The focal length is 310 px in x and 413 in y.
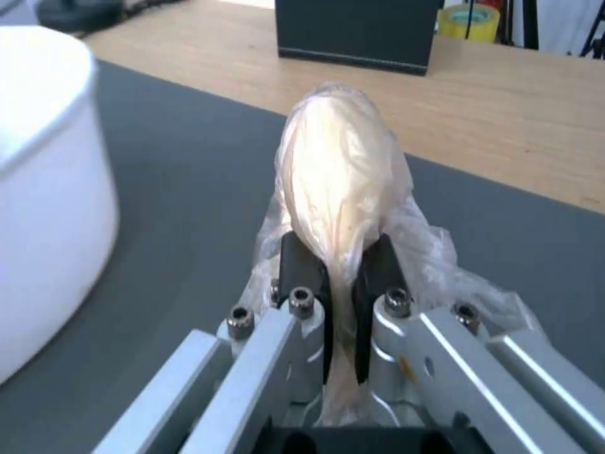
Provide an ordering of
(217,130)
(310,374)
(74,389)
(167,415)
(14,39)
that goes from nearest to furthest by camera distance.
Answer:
1. (167,415)
2. (310,374)
3. (74,389)
4. (14,39)
5. (217,130)

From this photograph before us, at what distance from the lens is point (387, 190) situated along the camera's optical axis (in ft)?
0.381

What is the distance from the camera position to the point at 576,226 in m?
0.226

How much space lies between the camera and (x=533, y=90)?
1.136ft

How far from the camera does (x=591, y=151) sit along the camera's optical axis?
0.918ft

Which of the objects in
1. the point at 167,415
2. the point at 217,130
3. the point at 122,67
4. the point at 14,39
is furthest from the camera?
the point at 122,67

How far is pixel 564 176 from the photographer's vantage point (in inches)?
10.26

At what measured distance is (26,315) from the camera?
0.168 metres

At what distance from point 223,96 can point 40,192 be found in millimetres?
238

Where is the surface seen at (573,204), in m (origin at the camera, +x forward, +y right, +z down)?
(0.241, 0.213, -0.013)

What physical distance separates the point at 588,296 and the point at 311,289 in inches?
7.92

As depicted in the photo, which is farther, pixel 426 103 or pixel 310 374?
pixel 426 103

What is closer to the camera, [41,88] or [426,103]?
[41,88]

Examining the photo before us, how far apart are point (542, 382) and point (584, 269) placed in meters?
0.194

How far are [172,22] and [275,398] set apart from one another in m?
0.598

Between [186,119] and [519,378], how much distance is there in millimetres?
337

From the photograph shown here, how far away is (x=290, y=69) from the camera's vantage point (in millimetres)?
402

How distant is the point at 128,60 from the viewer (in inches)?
17.45

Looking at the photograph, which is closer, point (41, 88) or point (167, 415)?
point (167, 415)

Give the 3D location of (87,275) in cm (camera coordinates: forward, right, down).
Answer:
(20.5, -14.5, 2.4)

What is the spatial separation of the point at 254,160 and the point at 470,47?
0.337 m

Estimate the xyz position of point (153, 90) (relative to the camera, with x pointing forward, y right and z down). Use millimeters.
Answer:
(377, -184, -126)

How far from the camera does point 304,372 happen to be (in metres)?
0.090
